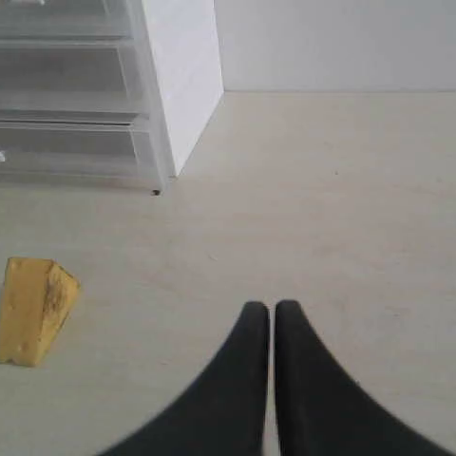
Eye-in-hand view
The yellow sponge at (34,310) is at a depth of 32 centimeters.
